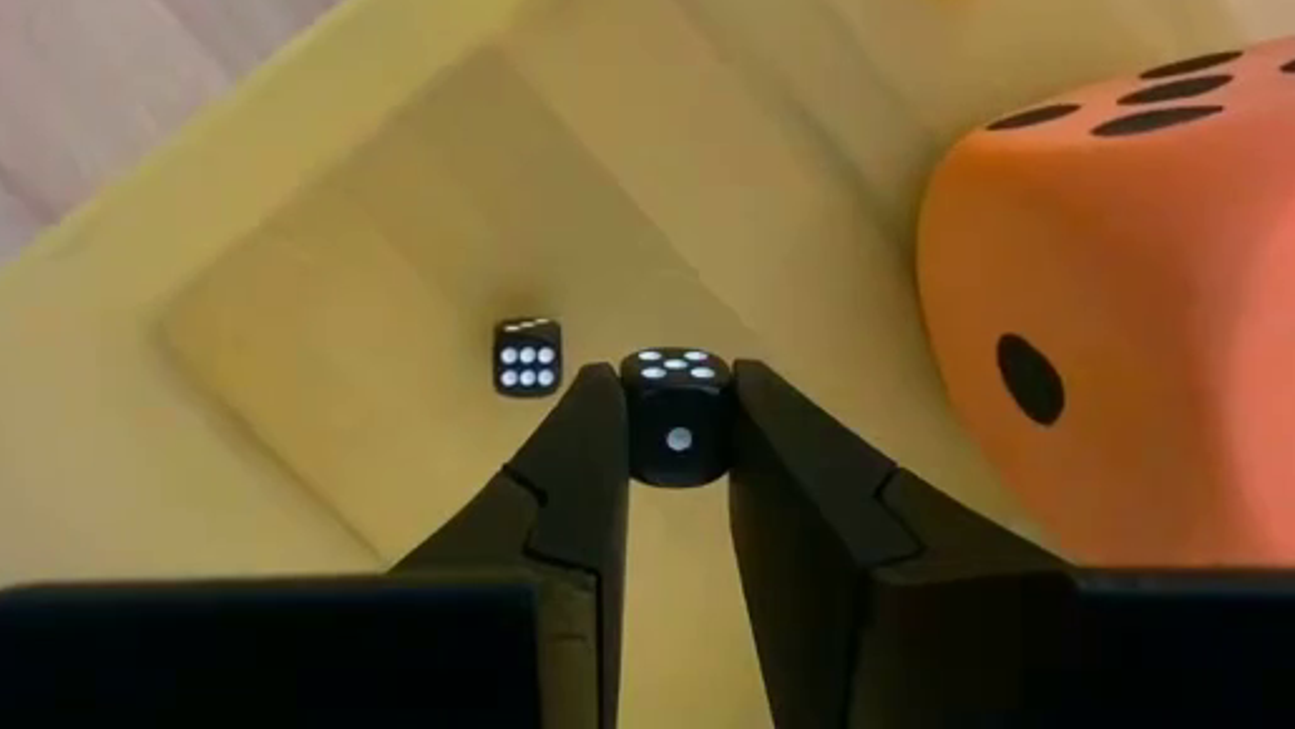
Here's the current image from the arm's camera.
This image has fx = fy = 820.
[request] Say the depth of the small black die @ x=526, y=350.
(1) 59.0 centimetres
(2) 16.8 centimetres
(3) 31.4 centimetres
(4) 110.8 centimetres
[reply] (2)
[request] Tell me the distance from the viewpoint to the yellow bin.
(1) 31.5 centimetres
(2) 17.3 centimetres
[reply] (2)
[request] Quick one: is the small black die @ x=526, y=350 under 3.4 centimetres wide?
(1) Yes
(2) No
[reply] (1)
